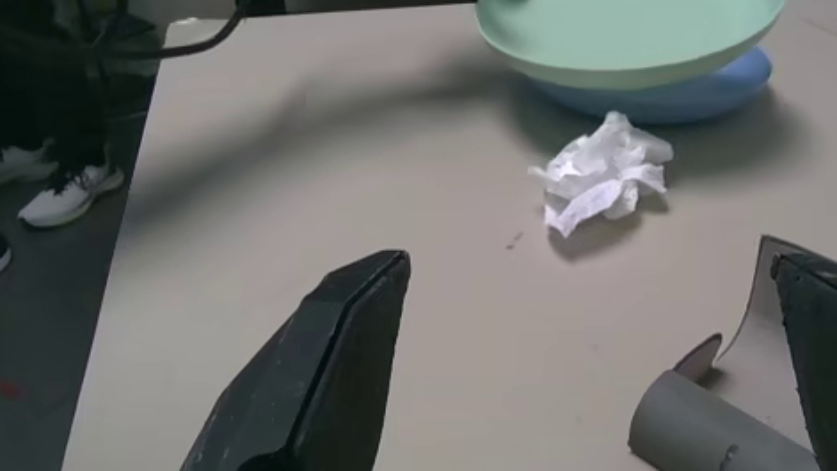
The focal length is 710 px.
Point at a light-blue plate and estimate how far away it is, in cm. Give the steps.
Pixel: (697, 93)
Endpoints: (568, 107), (768, 78)
Size in the image = √((768 - 568)² + (107 - 78)²) = 202 px
True size ≈ 13.4 cm
Distance = focal length · true size / size in the image = 710 · 13.4 / 202 = 47.1 cm
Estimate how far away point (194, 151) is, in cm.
40.4
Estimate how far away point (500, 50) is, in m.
0.431
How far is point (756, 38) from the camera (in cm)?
39.9
